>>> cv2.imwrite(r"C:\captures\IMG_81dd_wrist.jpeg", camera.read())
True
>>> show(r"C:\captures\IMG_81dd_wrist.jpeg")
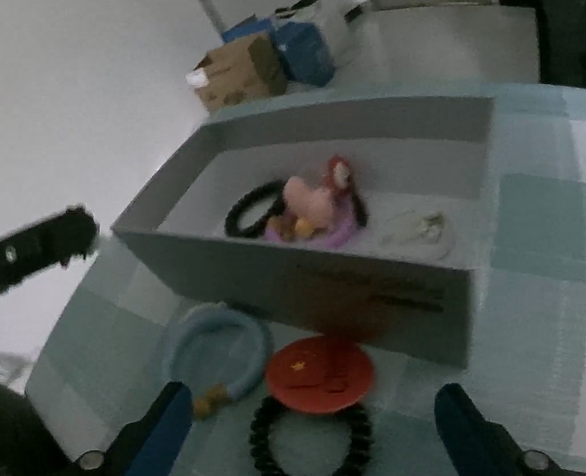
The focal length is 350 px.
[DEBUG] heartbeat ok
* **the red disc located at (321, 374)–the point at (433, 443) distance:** 5.2 centimetres
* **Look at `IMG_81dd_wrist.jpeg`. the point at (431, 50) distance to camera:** 133.1 centimetres
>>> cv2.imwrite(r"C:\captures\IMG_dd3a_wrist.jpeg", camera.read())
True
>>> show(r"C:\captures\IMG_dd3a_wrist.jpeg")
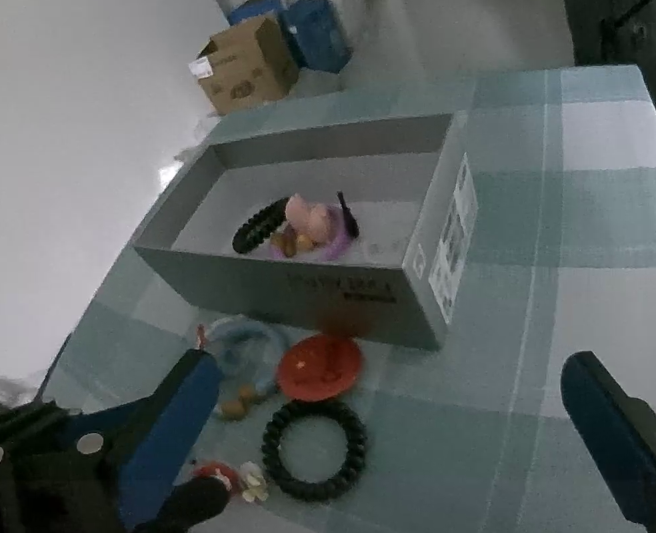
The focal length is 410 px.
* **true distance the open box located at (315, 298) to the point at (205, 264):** 6.2 centimetres
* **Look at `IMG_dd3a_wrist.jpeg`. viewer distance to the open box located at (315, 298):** 18.1 centimetres
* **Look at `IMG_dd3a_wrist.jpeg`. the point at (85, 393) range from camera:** 26.8 centimetres
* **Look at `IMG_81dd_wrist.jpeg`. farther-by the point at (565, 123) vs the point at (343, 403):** 6.5 centimetres
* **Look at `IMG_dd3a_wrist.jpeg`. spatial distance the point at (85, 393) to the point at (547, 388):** 30.7 centimetres
